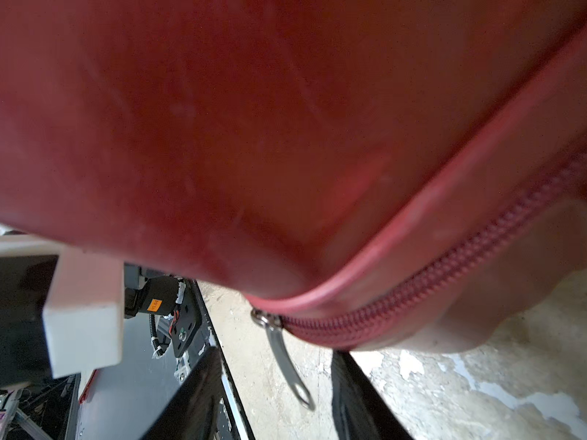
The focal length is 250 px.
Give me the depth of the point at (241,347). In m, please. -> 0.290 metres
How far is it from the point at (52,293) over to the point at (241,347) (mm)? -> 249 millimetres
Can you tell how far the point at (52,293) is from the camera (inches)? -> 2.8 inches
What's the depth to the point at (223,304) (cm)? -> 34.3 centimetres
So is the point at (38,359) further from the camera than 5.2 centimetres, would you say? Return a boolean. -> true
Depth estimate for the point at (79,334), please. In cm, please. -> 7.6 centimetres
